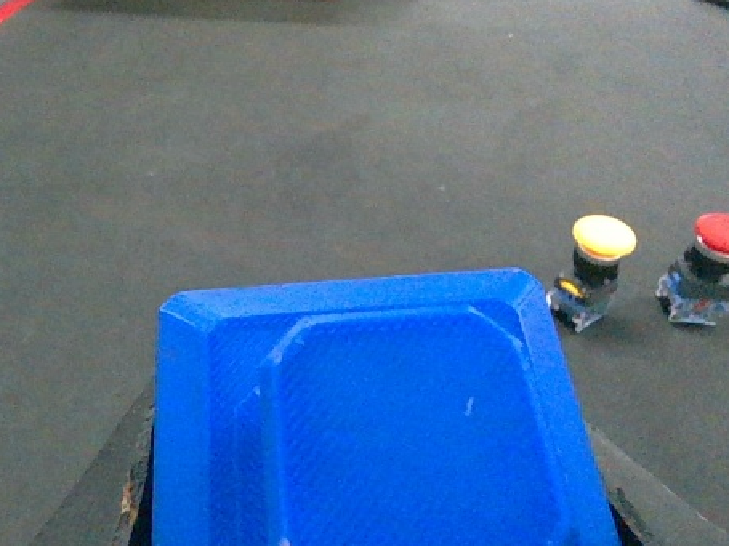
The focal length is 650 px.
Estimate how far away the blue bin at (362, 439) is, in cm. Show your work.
Physical size ≈ 4.6 cm
Opposite edges: (156, 439), (587, 439)
Apparent size = 587 - 156 = 431 px
Distance = focal length * physical size / apparent size = 650 * 4.6 / 431 = 6.9 cm
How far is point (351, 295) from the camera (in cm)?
7.3
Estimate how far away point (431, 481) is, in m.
0.06
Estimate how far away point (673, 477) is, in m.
0.38
